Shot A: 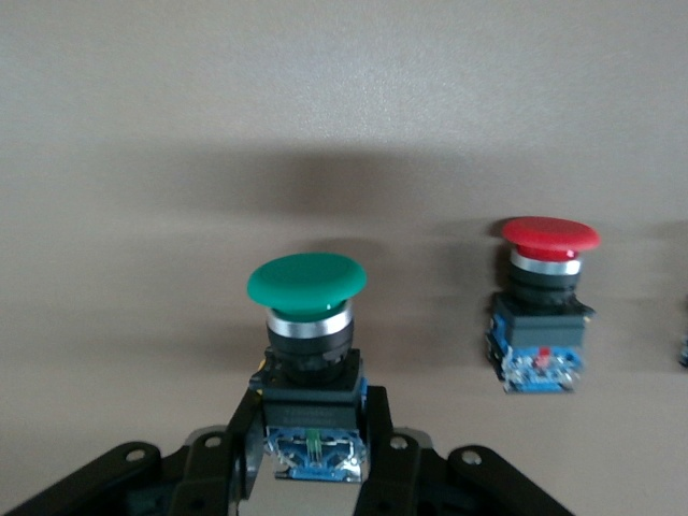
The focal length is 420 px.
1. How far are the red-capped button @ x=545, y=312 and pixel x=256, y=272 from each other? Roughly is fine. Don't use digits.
Thirteen centimetres
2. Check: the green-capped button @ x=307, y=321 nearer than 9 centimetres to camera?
No
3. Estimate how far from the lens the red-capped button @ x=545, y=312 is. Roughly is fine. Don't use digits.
Eighteen centimetres
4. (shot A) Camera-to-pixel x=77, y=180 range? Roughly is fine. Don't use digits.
Twenty centimetres
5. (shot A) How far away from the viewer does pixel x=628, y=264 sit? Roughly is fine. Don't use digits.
Twenty centimetres
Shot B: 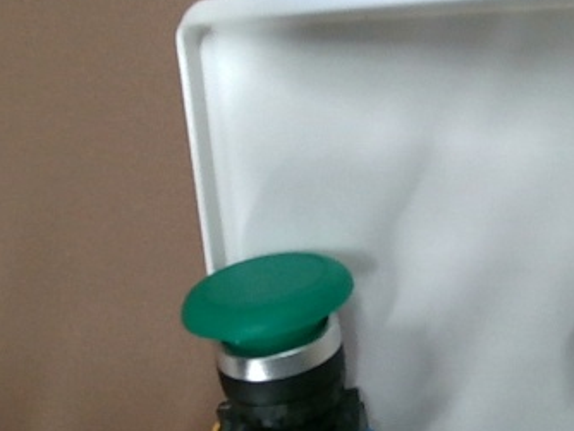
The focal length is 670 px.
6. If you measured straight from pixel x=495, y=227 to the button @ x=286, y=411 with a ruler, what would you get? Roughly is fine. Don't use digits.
Nine centimetres
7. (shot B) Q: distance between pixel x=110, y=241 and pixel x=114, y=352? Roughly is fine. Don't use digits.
Five centimetres
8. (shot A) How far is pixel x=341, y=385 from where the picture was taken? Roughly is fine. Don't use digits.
Fourteen centimetres
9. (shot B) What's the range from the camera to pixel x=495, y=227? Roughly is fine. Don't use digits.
Twenty centimetres
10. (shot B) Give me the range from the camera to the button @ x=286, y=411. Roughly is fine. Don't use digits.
Seventeen centimetres
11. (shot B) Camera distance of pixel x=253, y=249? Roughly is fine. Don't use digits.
Twenty-two centimetres
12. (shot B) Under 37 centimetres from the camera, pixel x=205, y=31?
Yes
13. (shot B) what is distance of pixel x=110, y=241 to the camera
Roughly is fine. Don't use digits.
Twenty-six centimetres
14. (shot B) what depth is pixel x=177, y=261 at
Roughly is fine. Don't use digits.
Twenty-five centimetres
